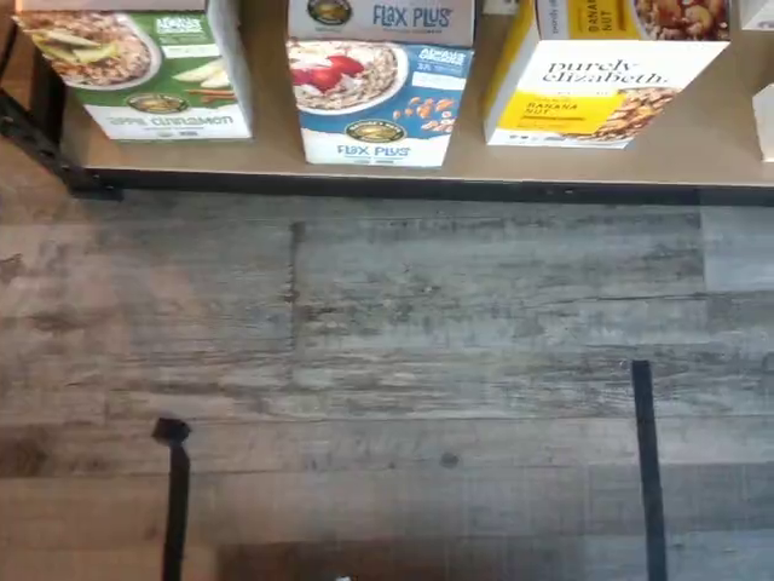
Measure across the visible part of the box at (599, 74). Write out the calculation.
Physical span ≈ 15.9 cm
Opposite edges: (495, 74), (697, 74)
Span in the image = 697 − 495 = 202 px
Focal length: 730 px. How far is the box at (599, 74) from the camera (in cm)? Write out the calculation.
Distance from the camera = focal length × physical span / span in the image = 730 × 15.9 / 202 = 57.5 cm
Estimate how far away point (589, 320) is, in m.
0.744
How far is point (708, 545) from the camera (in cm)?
72.0
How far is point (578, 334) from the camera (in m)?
0.742
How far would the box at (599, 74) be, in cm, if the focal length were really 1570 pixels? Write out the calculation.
Distance from the camera = focal length × physical span / span in the image = 1570 × 15.9 / 202 = 123.6 cm
